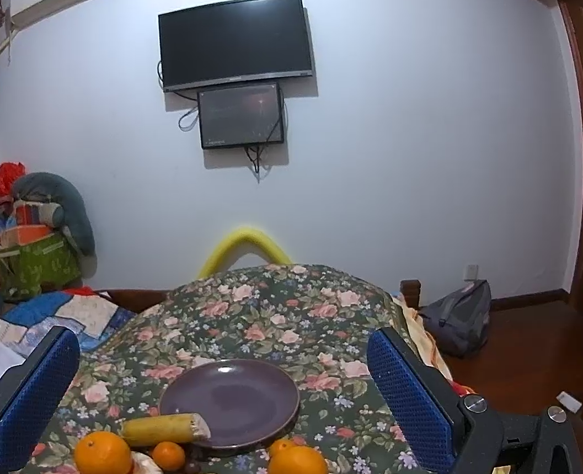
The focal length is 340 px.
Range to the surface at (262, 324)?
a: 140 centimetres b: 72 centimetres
b
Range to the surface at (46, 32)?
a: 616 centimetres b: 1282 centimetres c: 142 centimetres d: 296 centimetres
c
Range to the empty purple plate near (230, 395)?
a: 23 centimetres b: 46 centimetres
b
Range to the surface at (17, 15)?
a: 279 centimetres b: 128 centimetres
b
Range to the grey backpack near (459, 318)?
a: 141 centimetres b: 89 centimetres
a
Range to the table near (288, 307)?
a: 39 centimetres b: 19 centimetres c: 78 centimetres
c
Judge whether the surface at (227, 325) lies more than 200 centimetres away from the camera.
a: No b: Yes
a
